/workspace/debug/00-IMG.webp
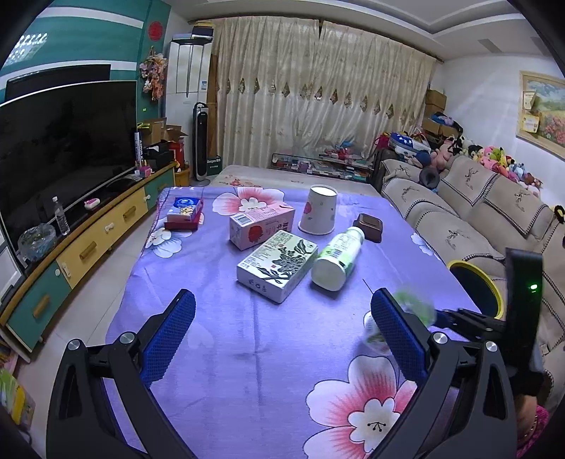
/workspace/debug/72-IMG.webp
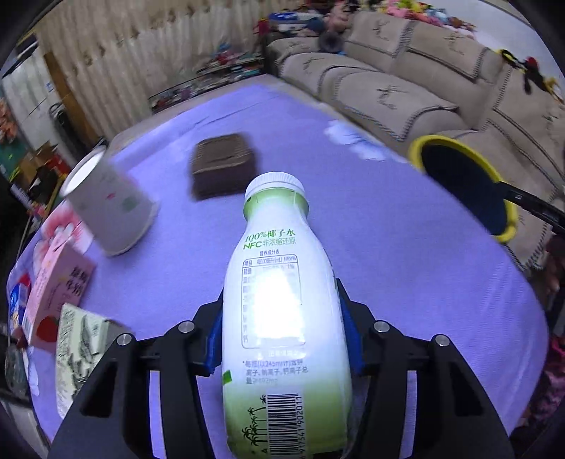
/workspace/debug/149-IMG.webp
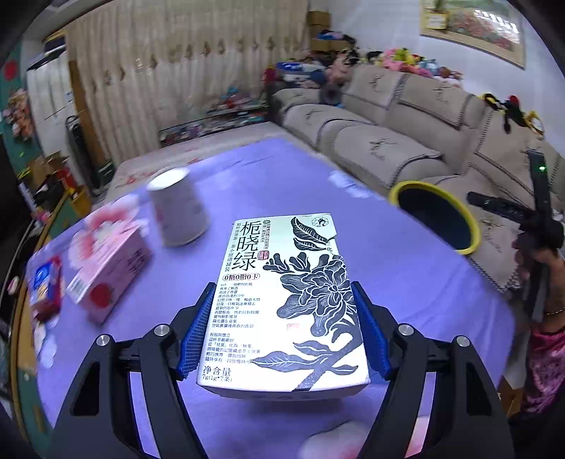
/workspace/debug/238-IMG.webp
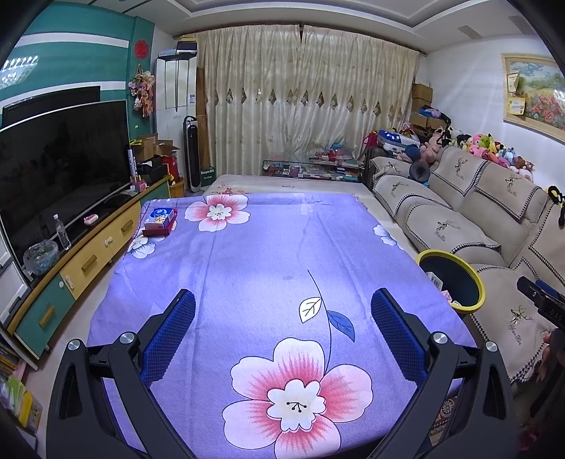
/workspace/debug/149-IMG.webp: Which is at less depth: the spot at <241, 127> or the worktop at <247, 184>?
The worktop at <247, 184>.
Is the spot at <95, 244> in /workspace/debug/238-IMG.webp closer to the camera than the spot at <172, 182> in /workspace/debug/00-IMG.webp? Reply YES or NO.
YES.
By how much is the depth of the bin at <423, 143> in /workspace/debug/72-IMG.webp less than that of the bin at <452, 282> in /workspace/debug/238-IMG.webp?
0.20 meters.
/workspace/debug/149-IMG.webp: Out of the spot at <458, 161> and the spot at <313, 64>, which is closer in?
The spot at <458, 161>.
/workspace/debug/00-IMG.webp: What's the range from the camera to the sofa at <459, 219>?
1.25 meters.
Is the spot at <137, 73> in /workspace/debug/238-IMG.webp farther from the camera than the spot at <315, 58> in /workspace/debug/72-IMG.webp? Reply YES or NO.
YES.
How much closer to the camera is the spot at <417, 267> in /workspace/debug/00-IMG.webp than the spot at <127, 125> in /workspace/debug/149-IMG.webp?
1.47 meters.
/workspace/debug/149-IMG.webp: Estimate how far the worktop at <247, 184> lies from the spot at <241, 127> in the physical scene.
2.14 meters.
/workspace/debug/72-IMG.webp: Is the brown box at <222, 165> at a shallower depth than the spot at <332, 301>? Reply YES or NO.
NO.
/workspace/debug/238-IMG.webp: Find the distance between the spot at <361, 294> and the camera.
0.33 meters.
